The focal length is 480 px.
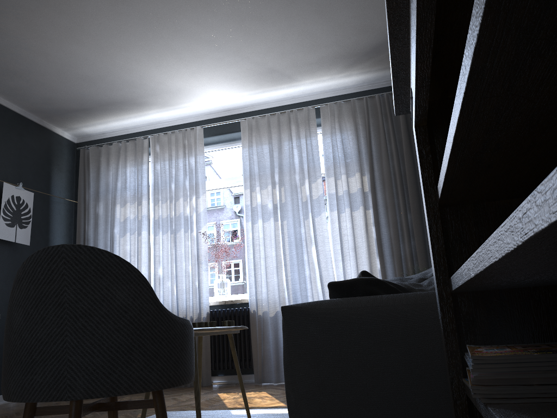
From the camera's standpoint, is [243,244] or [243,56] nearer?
[243,56]

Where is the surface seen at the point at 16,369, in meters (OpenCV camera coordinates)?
(-0.80, 0.47, 1.47)

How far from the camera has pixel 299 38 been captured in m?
4.27

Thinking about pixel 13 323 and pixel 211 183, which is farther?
pixel 211 183

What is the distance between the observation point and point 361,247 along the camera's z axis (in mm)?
4668

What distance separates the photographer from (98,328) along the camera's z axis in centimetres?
145

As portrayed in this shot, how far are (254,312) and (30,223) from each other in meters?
2.51

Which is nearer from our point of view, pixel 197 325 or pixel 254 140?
pixel 197 325

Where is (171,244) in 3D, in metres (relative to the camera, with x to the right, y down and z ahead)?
(-1.15, 0.30, 5.19)

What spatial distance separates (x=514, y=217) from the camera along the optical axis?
17.8 inches

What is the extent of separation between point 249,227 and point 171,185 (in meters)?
1.04

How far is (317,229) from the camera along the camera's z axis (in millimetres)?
4787

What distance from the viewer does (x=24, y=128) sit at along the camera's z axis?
5.25 meters

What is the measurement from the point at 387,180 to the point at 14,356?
12.5 ft

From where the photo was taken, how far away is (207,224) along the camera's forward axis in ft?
18.4

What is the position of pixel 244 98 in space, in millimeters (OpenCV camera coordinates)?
(-375, -1299, 5315)

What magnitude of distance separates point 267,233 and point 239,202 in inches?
30.6

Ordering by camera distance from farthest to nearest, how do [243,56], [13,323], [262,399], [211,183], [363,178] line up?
[211,183], [363,178], [243,56], [262,399], [13,323]

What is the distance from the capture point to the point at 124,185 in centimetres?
554

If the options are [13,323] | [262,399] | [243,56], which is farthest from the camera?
[243,56]

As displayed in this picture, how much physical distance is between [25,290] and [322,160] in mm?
4204

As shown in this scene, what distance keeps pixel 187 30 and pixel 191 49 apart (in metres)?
0.29

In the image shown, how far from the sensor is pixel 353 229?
15.5 feet
